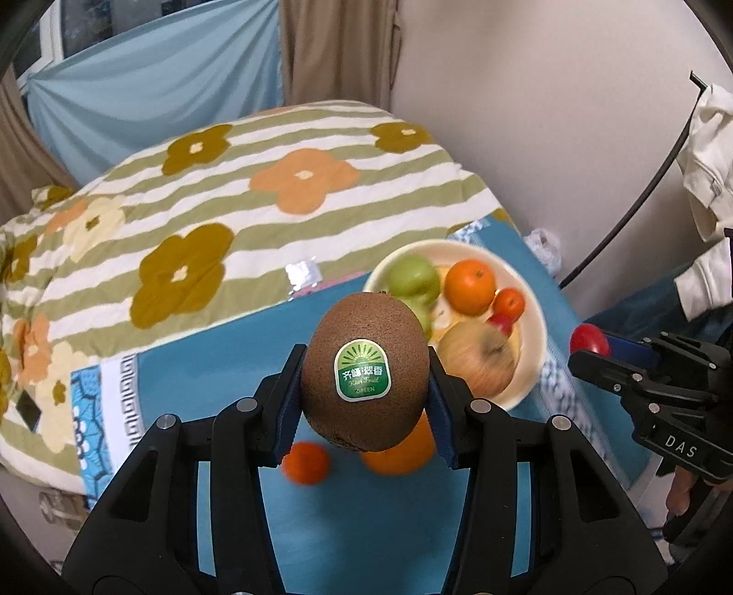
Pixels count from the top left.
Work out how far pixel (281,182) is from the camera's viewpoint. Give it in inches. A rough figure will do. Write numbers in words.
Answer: Twenty-seven inches.
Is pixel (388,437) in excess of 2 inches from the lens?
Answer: Yes.
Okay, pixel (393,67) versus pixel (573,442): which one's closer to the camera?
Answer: Pixel (573,442).
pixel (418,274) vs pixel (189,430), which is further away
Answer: Pixel (418,274).
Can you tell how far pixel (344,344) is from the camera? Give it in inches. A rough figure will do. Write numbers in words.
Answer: Four inches.
